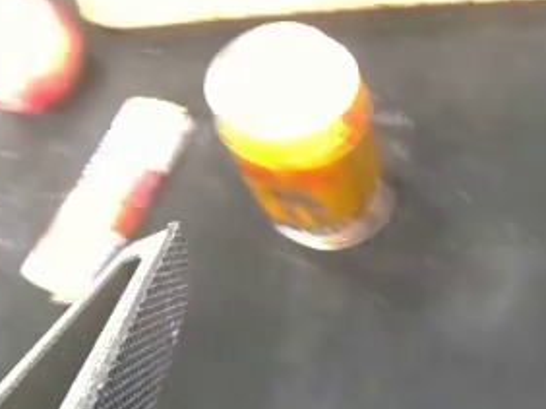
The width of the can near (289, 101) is 6.4 cm.
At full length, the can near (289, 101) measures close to 11.3 cm.
